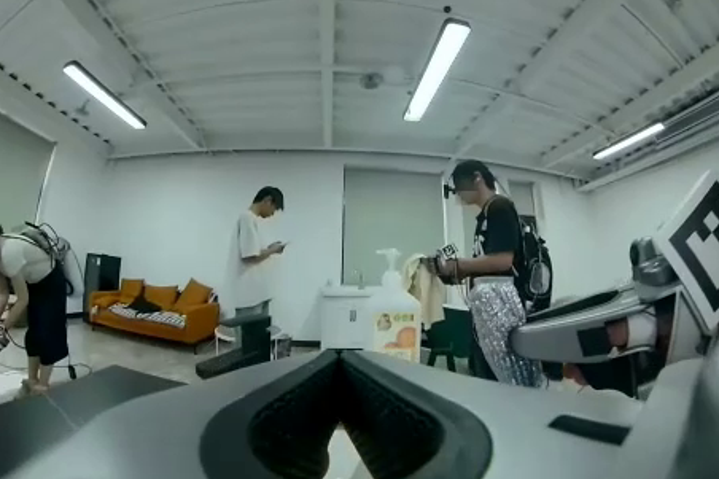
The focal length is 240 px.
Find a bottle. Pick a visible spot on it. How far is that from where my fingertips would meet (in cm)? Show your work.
Where the fingertips would meet: pixel (357, 342), depth ~ 11.0 cm
Bottle: pixel (395, 312), depth ~ 37.8 cm
Ahead = object depth - fingertip depth = 37.8 - 11.0 = 26.8 cm
Right of the fingertips ~ 8.2 cm
Down from the fingertips ~ 7.8 cm
Distance = sqrt(ahead**2 + right**2 + down**2) = sqrt(26.8**2 + 8.2**2 + 7.8**2) = 29.1 cm
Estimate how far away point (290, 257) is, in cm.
312.7
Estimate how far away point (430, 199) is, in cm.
349.6
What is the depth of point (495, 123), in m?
2.399
